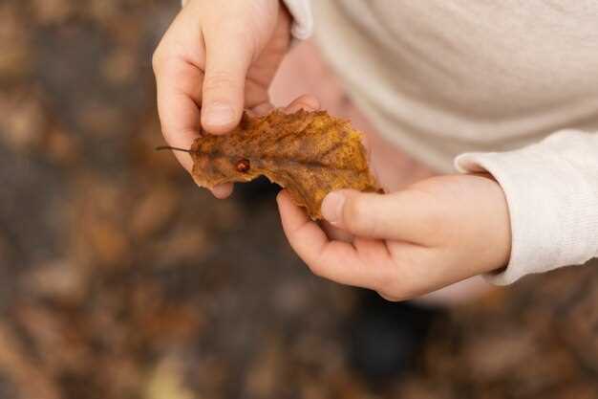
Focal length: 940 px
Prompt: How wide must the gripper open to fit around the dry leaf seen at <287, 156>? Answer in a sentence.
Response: The real width of the dry leaf seen at <287, 156> is roughly 3.9 cm.

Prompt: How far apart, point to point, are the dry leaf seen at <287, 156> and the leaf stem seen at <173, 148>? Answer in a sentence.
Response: The straight-line distance between the dry leaf seen at <287, 156> and the leaf stem seen at <173, 148> is 5.8 cm.

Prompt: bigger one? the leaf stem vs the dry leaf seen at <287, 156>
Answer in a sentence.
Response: Of the leaf stem and the dry leaf seen at <287, 156>, the bigger one in real life is the dry leaf.

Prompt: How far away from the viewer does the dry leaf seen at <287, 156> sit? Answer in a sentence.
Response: The dry leaf seen at <287, 156> lies at roughly 43.5 cm from the camera.

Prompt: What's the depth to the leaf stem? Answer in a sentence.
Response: From where the picture was taken, the leaf stem is about 45.3 cm away.

